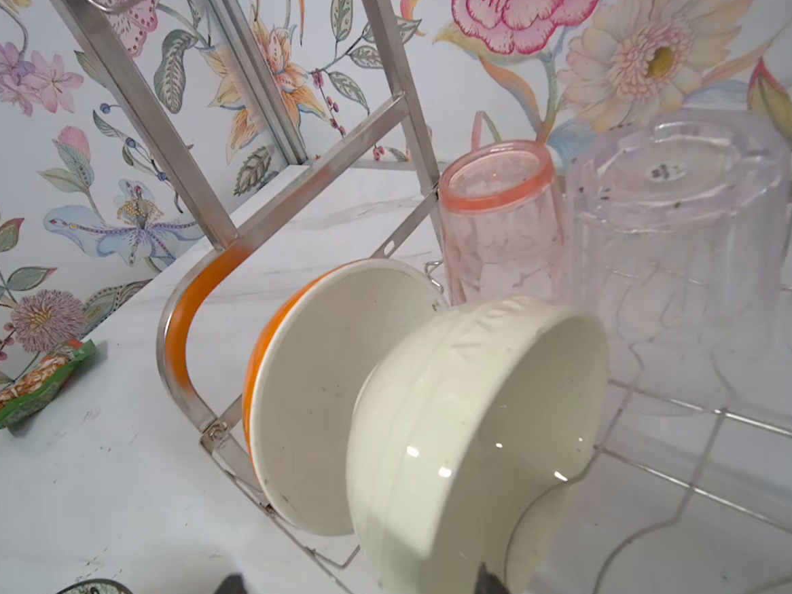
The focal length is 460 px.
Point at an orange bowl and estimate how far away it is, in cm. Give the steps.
Pixel: (320, 404)
Edge pixels: (276, 508), (377, 259)
Apparent size = sqrt((377 - 276)^2 + (508 - 259)^2) = 269 px
Actual size ≈ 10.2 cm
Depth = focal length * actual size / apparent size = 460 * 10.2 / 269 = 17.4 cm
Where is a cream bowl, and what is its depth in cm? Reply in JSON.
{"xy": [468, 447], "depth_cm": 11.4}
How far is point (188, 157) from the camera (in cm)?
21.7
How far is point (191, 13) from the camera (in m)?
0.655
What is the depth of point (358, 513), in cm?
13.6
